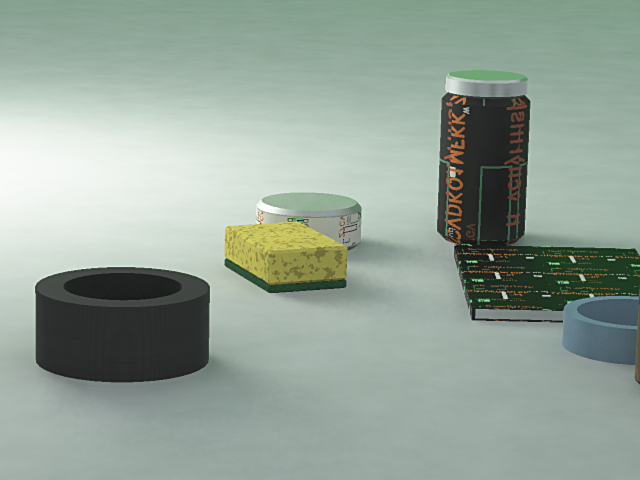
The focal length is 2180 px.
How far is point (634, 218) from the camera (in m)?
1.897
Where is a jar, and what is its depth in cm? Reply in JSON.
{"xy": [483, 158], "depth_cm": 174.6}
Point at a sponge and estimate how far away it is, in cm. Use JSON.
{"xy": [285, 257], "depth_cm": 158.8}
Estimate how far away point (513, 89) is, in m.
1.744
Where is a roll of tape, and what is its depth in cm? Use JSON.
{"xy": [122, 326], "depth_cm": 134.1}
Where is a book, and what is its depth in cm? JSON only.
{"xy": [541, 279], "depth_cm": 161.4}
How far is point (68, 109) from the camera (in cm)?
242.5
